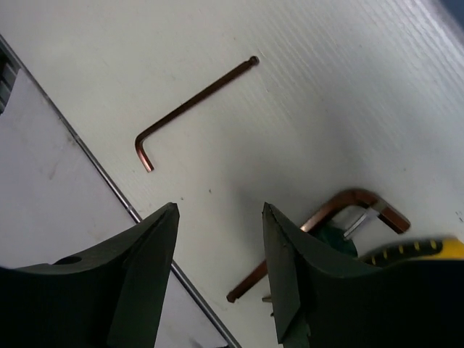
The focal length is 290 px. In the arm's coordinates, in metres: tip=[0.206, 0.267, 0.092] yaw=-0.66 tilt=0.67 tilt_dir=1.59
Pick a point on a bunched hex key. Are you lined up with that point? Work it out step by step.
Bunched hex key: pixel (319, 217)
Where the gripper would land if it went straight down: (270, 165)
Offset right in the image ≈ 0.042 m
Offset up in the image ≈ -0.031 m
Image right, in the arm's axes = (cos(yaw), sin(yaw)) = (cos(-0.66), sin(-0.66)) = (0.790, -0.613)
Image up, in the arm's axes = (-sin(yaw), cos(yaw)) = (0.613, 0.790)
Move = offset right × image right + offset up × image up = 0.042 × (0.790, -0.613) + (-0.031) × (0.613, 0.790) = (0.014, -0.050) m
Goal = tip + move = (0.206, 0.267) + (0.014, -0.050) = (0.220, 0.217) m
Distance to move = √(0.014² + (-0.050)²) = 0.052 m
Lined up (within 0.02 m)? 0.052 ≥ 0.02, so no
